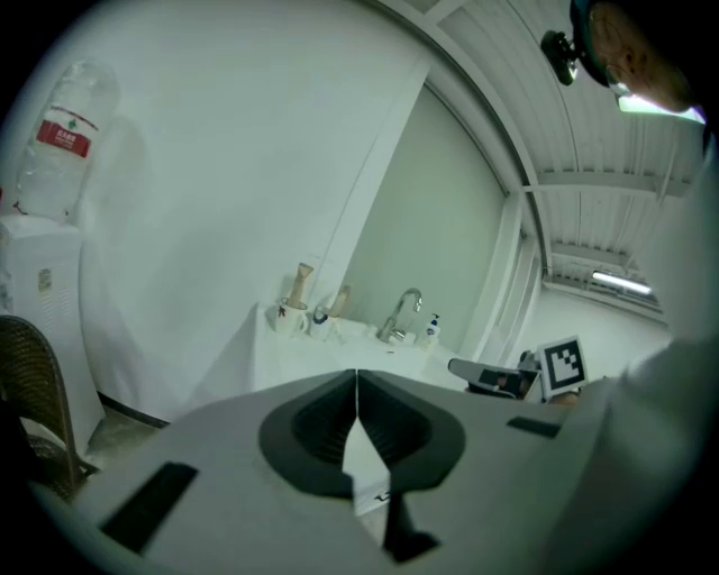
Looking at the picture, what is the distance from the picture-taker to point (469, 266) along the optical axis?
1.287m

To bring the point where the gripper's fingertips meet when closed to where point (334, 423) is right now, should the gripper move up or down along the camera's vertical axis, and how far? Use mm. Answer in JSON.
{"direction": "down", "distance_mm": 22}

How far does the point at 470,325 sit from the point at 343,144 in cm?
182.8

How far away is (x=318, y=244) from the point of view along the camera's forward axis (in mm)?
548

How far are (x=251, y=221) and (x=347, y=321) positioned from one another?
48.4cm

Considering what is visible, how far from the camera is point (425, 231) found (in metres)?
0.955

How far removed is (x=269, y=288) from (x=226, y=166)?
15.89 inches

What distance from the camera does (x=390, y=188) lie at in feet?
2.571

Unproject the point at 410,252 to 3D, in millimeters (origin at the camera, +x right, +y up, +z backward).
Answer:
(292, 197, -932)

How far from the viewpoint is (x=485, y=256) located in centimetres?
142.5

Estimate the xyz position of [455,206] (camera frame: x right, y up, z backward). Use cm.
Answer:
(68.9, 57.8, -105.2)

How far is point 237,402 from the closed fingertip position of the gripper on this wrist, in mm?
82

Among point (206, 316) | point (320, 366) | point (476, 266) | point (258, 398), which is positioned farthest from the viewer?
point (476, 266)

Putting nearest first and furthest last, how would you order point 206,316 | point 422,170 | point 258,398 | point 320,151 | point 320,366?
point 258,398
point 320,366
point 206,316
point 320,151
point 422,170

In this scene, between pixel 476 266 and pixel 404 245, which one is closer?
pixel 404 245

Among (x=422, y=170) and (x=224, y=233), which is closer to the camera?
(x=224, y=233)

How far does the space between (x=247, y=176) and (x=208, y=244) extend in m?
0.233

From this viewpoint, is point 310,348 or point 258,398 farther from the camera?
point 310,348

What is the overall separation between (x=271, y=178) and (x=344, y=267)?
38.4 cm

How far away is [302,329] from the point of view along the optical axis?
43.8cm

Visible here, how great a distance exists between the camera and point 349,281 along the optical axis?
0.794 m

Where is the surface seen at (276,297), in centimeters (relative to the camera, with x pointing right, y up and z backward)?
(-26.9, -3.4, -52.1)

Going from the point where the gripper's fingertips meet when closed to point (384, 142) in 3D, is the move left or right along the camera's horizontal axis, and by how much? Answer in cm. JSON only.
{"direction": "right", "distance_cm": 9.6}

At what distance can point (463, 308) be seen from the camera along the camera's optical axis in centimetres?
138.3

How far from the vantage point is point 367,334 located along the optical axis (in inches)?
27.25

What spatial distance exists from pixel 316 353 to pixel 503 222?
2.200 m

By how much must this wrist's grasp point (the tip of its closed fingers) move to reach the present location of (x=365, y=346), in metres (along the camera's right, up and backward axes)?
(0.015, -0.164, -0.483)
